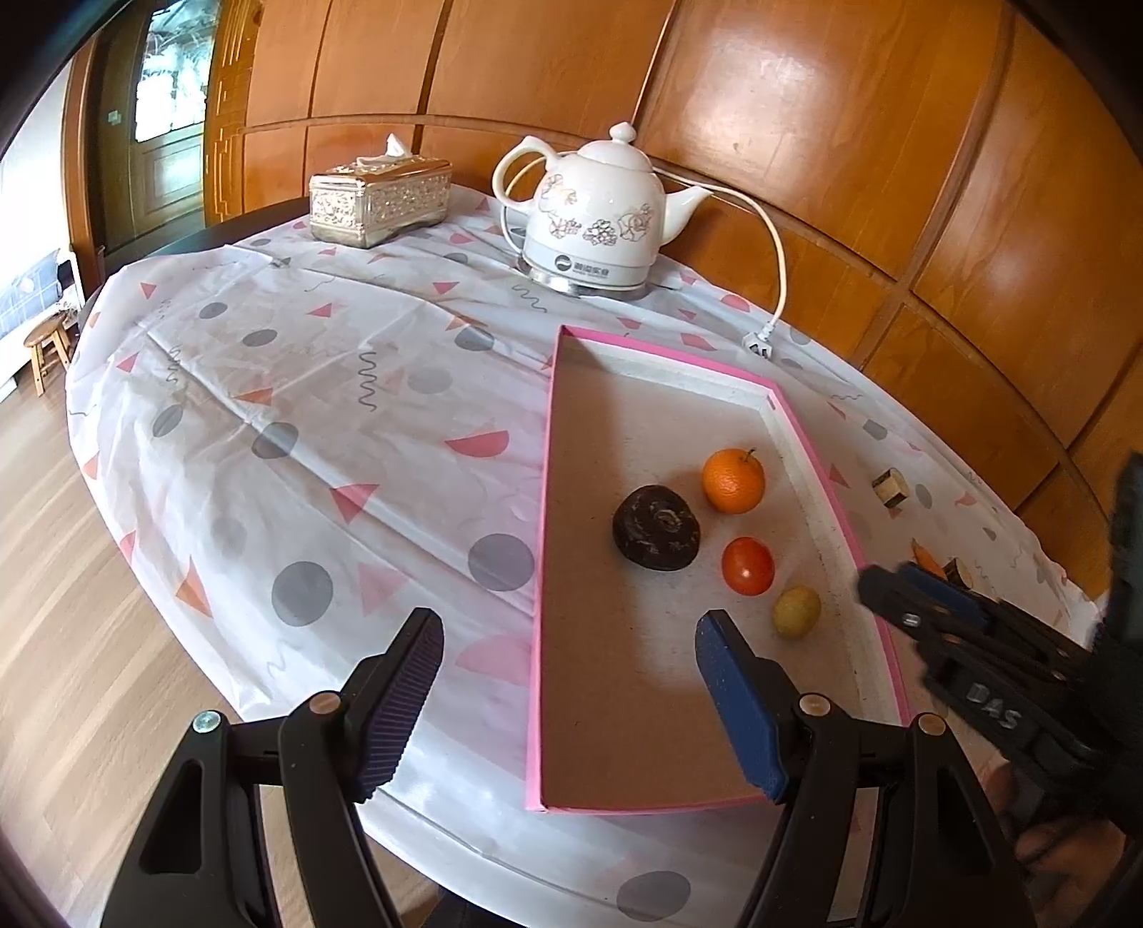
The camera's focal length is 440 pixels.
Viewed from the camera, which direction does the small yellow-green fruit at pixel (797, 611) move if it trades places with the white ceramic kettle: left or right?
left

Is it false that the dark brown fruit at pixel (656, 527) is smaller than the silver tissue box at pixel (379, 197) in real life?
no

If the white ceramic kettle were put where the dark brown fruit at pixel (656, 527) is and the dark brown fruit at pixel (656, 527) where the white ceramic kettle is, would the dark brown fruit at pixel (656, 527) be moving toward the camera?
no

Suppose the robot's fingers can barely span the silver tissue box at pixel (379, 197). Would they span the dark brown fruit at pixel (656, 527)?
yes

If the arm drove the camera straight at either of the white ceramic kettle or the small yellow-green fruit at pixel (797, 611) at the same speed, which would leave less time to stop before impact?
the small yellow-green fruit

